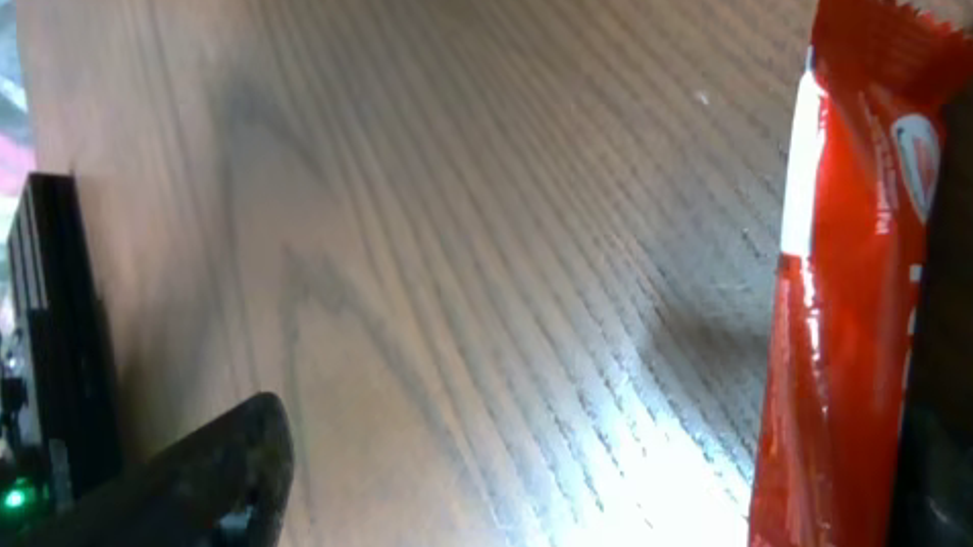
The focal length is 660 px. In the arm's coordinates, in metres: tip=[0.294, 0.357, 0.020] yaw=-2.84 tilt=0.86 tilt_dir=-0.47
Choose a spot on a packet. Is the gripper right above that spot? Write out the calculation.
Packet: pixel (890, 60)
Where the gripper would land: (676, 420)
Gap right in the picture ≈ 0.044 m
Gap up in the picture ≈ 0.051 m
Picture right, in the arm's axes = (cos(yaw), sin(yaw)) = (cos(-2.84), sin(-2.84)) = (-0.955, -0.297)
Picture up, in the arm's axes = (-sin(yaw), cos(yaw)) = (0.297, -0.955)
Move = gap right × picture right + gap up × picture up = 0.044 × (-0.955, -0.297) + 0.051 × (0.297, -0.955) = (-0.027, -0.062) m
Goal = tip + move = (0.294, 0.357) + (-0.027, -0.062) = (0.267, 0.295) m
Distance to move = √((-0.027)² + (-0.062)²) = 0.068 m
Lined up (within 0.02 m)? 0.068 ≥ 0.02, so no
